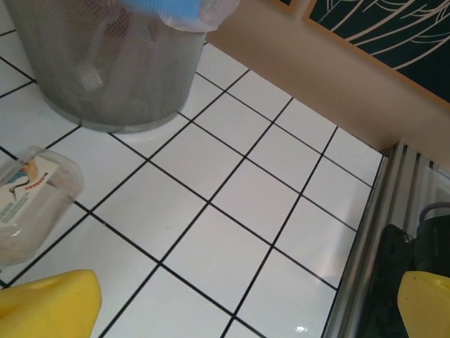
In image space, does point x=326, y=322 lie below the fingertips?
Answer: yes
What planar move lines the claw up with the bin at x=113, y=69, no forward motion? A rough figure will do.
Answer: 144 mm to the left, then 29 mm up
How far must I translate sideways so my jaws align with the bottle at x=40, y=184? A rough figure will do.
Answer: 198 mm to the left
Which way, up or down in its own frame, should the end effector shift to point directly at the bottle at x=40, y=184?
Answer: down
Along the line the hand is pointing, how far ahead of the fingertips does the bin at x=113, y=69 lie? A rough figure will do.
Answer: 271 mm
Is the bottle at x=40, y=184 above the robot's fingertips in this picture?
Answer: yes
